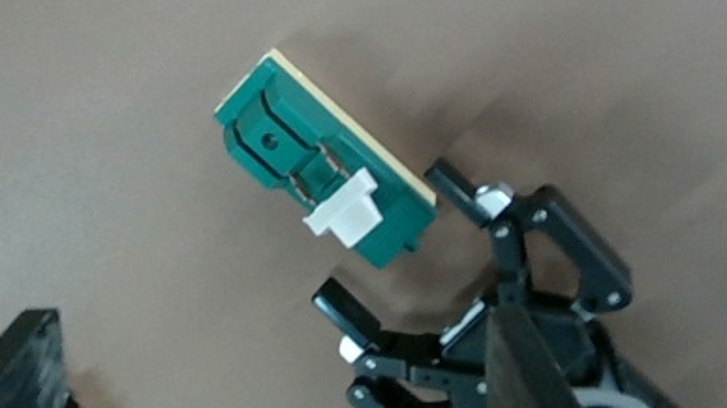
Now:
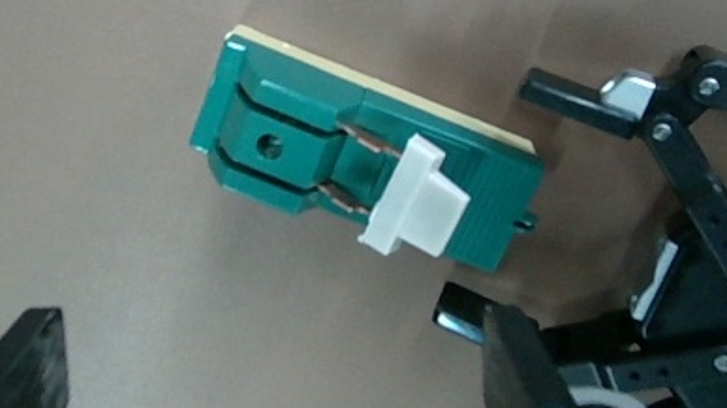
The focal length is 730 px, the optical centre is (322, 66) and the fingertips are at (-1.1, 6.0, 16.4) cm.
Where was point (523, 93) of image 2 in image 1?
[427, 174]
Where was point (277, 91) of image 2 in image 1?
[287, 109]
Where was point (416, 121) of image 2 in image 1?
[367, 158]
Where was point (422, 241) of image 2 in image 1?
[343, 235]
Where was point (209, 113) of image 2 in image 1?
[234, 101]
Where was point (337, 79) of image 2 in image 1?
[327, 113]
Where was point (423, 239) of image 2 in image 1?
[344, 234]
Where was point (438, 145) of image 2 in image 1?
[375, 179]
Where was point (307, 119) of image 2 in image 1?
[300, 133]
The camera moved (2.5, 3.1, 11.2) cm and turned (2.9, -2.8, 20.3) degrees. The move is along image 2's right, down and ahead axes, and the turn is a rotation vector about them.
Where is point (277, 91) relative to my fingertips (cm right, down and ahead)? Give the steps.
Match in image 1: (287, 109)
Lens distortion: small
Without the rotation = (287, 109) rotated by (-2.9, 2.8, -20.3) degrees = (346, 149)
Disparity in x = 346 - 277 = 69 px
Pixels from centre = 346 - 322 = 24 px
Depth = (focal length * move right - pixels from centre * move ahead) / disparity = (730 * 2.5 - 24 * 11.2) / 69 = (1825 - 268.8) / 69 = 1556.2 / 69 = 22.6 cm
Right of the camera = (x - centre x) * depth / focal length = (277 - 322) * 22.6 / 730 = -1.4 cm
Down from the camera = (y - centre y) * depth / focal length = (91 - 66) * 22.6 / 730 = 0.8 cm
Offset = (right, down, depth) - fingertips = (-1.4, 0.8, 22.6) - (-1.1, 6.0, 16.4) = (-0.3, -5.2, 6.2) cm
Would closing now pinch that exact spot? no
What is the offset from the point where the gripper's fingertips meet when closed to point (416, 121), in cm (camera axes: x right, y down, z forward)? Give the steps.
Match in image 1: (367, 158)
Lens distortion: small
Without the rotation = (367, 158) rotated by (-2.9, 2.8, -20.3) degrees = (439, 168)
Disparity in y = 168 - 121 = 47 px
Pixels from centre = 168 - 66 = 102 px
Depth = (focal length * move down - pixels from centre * move ahead) / disparity = (730 * 3.1 - 102 * 11.2) / 47 = (2263 - 1142.4) / 47 = 1120.6 / 47 = 23.8 cm
Right of the camera = (x - centre x) * depth / focal length = (416 - 322) * 23.8 / 730 = 3.1 cm
Down from the camera = (y - centre y) * depth / focal length = (121 - 66) * 23.8 / 730 = 1.8 cm
Offset = (right, down, depth) - fingertips = (3.1, 1.8, 23.8) - (-1.1, 6.0, 16.4) = (4.2, -4.2, 7.4) cm
Would closing now pinch that exact spot? no
